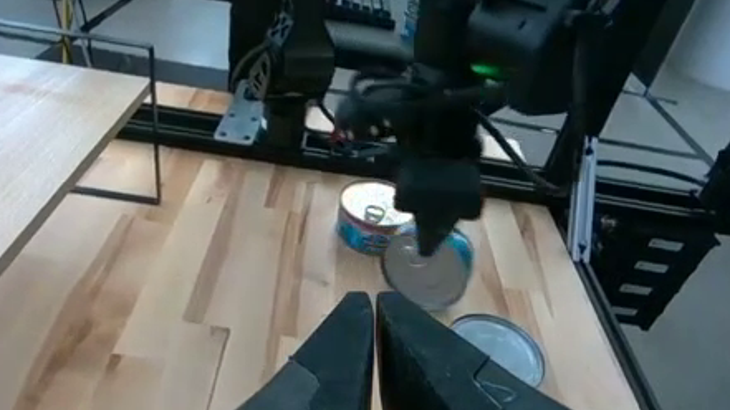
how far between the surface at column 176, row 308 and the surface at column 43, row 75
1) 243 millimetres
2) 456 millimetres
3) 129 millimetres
1) 243 millimetres
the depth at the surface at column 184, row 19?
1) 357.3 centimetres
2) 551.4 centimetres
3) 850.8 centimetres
1) 357.3 centimetres
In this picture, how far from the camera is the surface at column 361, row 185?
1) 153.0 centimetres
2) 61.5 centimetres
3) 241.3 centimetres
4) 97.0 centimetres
2) 61.5 centimetres
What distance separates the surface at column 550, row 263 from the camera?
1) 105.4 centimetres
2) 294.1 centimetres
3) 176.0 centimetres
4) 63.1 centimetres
4) 63.1 centimetres
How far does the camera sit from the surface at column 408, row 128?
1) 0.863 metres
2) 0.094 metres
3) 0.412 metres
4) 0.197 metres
3) 0.412 metres
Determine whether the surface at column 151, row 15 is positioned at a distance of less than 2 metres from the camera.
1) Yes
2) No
2) No
